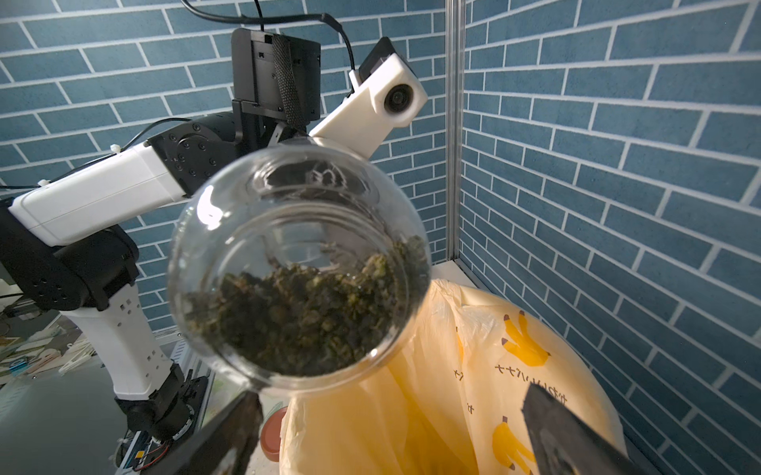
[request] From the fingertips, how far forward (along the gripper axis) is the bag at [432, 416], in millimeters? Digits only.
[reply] 167
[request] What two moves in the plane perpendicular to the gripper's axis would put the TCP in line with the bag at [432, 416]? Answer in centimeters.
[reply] right 6.3, down 26.8
